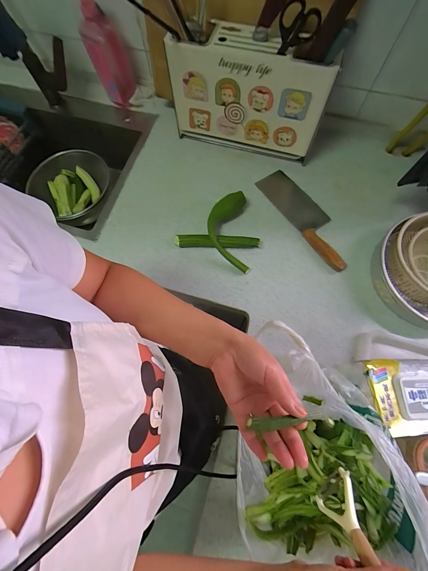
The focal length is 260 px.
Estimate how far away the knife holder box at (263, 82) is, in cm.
61.3
